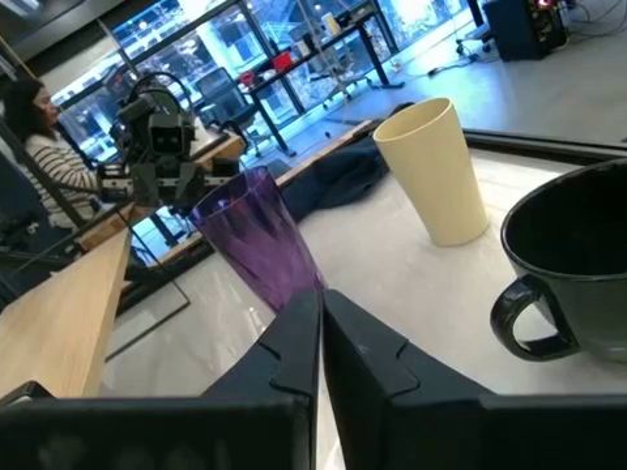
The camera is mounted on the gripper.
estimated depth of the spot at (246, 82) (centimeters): 420.2
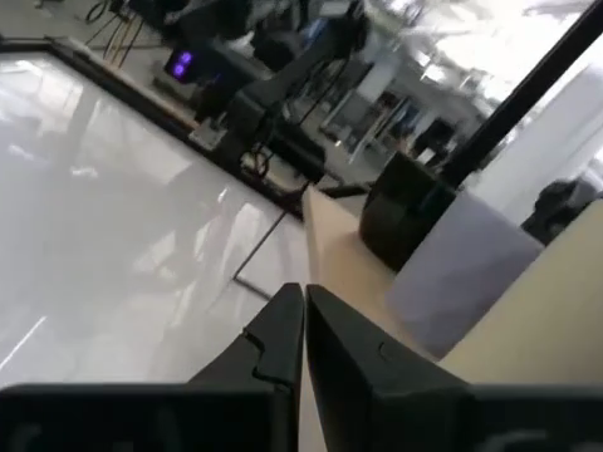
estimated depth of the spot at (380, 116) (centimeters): 405.6
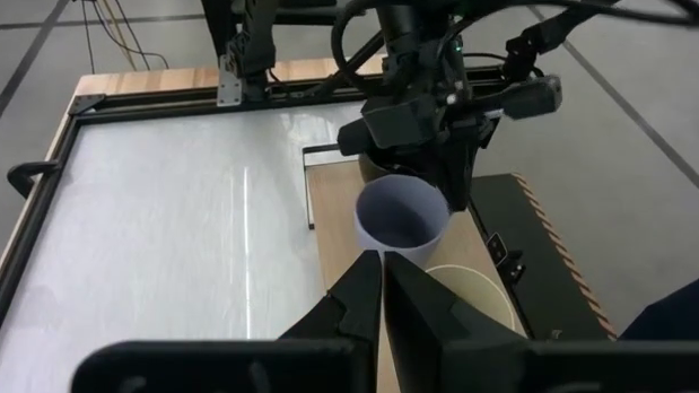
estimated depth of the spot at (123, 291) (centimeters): 53.5
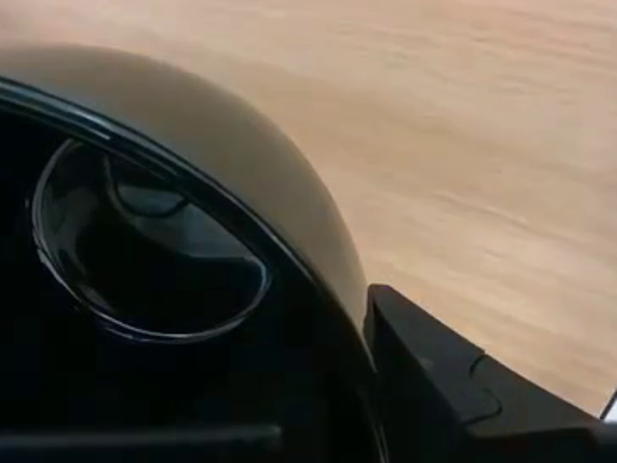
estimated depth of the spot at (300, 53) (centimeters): 17.7
